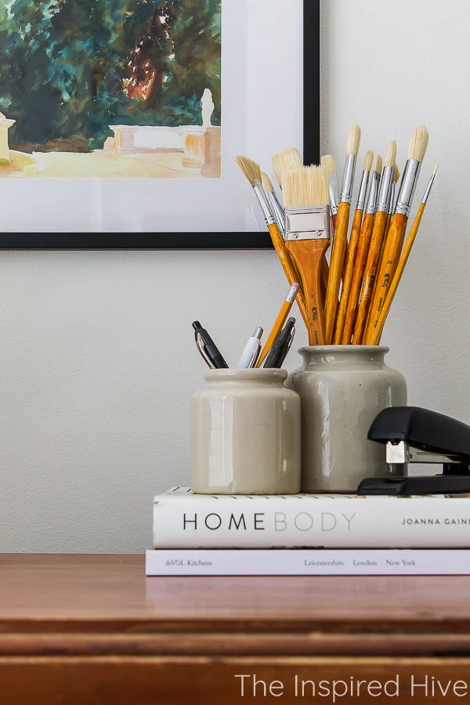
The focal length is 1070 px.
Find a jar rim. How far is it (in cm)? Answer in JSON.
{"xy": [344, 348], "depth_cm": 76.2}
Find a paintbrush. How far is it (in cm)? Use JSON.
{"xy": [341, 233], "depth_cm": 79.7}
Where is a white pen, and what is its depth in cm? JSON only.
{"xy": [251, 351], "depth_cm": 77.6}
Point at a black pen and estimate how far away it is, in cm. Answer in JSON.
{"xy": [281, 346], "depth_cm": 77.1}
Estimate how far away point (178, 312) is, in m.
0.893
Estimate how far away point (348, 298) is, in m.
0.793
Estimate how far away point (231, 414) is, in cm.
72.7
